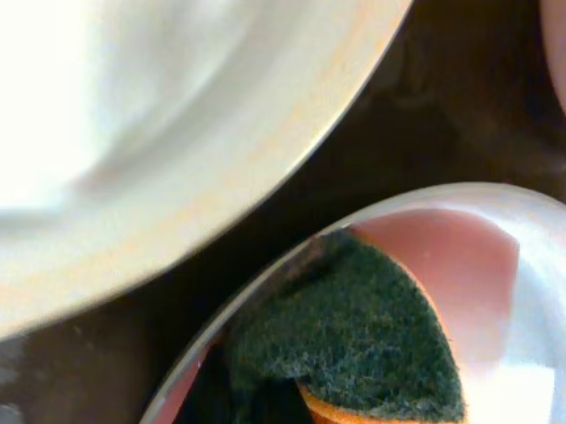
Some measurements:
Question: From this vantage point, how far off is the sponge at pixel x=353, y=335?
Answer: 96 mm or so.

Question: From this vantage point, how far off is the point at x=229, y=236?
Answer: 102 mm or so.

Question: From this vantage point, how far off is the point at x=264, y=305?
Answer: 92 mm or so.

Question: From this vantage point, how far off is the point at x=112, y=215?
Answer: 84 mm or so.

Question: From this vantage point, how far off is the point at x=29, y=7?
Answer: 70 mm or so.

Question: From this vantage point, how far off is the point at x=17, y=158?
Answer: 76 mm or so.

